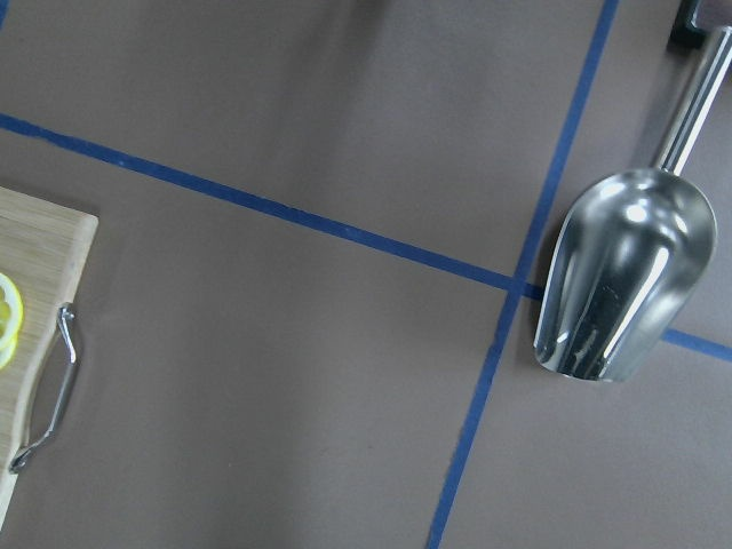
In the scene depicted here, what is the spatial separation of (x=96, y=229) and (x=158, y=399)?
0.409ft

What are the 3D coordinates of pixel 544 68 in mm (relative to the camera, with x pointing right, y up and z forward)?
(125, 144, 373)

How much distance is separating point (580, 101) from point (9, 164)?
0.40 metres

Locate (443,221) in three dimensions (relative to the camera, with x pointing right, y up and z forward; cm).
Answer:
(5.3, 3.6, 37.1)

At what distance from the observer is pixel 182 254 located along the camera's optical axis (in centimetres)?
36.6

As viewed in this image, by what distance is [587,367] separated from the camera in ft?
1.17

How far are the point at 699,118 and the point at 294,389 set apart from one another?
0.31m

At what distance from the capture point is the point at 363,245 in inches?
14.54

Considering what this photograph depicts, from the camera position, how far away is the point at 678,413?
1.235 ft

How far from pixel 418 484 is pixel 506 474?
6.3 cm

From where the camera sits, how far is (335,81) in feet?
1.21

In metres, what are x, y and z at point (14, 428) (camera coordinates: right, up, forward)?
(-0.234, -0.103, 0.349)

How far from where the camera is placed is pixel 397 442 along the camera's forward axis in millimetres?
370

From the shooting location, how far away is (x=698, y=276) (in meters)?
0.34

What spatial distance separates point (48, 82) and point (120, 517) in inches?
11.97

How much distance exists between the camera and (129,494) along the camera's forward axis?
0.36 meters

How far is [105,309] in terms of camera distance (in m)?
0.36

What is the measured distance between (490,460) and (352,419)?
101mm
